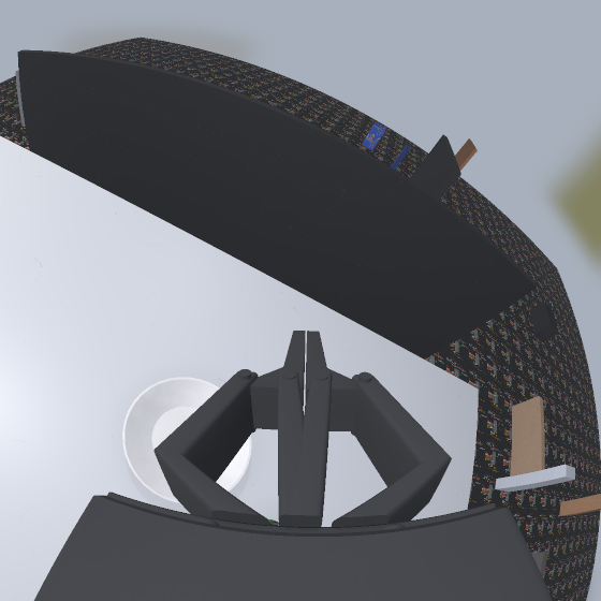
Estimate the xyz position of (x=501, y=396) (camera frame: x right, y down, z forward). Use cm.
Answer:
(141.3, 67.4, 163.4)

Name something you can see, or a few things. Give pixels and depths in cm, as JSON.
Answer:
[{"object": "plate", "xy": [160, 422], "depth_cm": 33.2}]

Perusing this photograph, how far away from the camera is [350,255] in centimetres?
68.4

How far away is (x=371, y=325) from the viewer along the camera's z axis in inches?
33.49

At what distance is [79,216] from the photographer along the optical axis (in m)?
0.43

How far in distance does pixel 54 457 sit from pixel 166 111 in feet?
2.27

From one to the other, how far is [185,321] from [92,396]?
182mm

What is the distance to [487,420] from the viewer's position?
1477mm

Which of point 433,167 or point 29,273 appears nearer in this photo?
point 29,273

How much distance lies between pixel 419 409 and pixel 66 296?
0.65 meters

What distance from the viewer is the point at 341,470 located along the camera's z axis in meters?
0.39

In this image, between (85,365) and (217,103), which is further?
(217,103)

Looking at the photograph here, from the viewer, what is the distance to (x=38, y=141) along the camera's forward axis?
0.67m

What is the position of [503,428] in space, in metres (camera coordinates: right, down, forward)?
(1.363, 0.859, 1.492)

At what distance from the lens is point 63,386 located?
298mm

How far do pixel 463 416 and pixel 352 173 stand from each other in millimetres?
554

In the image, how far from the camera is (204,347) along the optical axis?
0.41 meters

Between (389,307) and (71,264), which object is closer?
(71,264)
